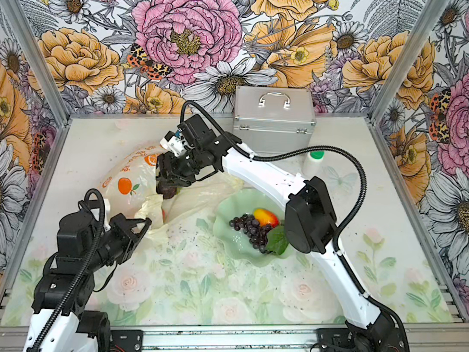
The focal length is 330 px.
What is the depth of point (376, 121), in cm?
129.1
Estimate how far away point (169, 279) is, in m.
0.853
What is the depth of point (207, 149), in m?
0.737
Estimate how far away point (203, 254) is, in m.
0.900
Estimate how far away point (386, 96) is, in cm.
119.8
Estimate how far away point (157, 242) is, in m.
0.754
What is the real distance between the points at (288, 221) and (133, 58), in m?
0.761
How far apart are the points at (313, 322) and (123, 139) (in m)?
0.816
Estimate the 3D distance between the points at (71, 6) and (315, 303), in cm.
105.6
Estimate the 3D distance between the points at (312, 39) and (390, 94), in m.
0.389
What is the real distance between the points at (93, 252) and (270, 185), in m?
0.368
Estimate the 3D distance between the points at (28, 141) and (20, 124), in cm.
6.5
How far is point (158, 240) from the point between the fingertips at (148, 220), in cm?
5.5
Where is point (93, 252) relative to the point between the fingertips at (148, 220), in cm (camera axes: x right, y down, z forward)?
-8.1, 3.0, -14.1
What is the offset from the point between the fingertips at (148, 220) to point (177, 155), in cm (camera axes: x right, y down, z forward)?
6.1, -15.3, 8.0
